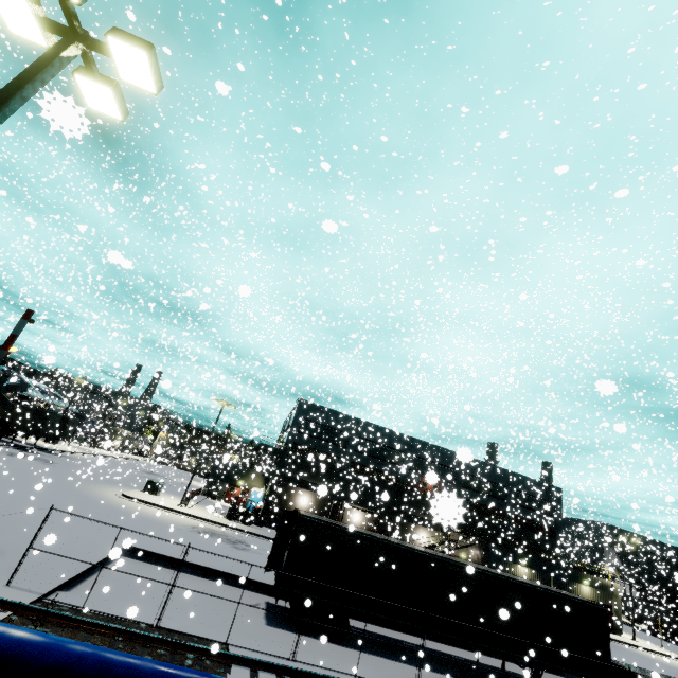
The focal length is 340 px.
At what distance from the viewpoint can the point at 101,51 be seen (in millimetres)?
5410

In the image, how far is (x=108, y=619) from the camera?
9352mm

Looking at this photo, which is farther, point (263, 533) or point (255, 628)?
point (263, 533)

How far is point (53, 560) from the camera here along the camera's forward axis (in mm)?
11648

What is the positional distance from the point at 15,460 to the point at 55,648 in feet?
128

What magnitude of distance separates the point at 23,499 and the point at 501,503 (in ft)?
168

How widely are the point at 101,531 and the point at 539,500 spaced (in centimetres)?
5381

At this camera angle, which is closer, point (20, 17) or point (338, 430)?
point (20, 17)

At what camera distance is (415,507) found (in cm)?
4438

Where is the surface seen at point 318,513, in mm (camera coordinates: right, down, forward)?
(-2523, 21285, 41406)

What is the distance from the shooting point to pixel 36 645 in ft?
8.02

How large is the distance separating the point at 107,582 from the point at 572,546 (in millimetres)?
89920

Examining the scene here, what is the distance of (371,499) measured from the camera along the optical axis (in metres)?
43.4

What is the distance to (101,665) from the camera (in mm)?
2480

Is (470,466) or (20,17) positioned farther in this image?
(470,466)

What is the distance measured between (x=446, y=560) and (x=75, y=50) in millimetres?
19726

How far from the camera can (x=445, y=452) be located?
1890 inches

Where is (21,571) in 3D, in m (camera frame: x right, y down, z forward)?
(-9.60, 7.04, 10.26)

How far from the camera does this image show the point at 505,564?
121ft

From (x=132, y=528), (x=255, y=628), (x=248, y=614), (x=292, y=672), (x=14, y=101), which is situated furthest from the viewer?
(x=132, y=528)

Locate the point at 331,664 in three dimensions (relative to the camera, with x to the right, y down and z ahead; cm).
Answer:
(-25, 1044, 1086)

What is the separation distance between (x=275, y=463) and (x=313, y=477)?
8.73 m

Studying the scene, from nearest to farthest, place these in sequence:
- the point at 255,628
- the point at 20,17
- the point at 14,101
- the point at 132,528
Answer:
the point at 14,101 < the point at 20,17 < the point at 255,628 < the point at 132,528
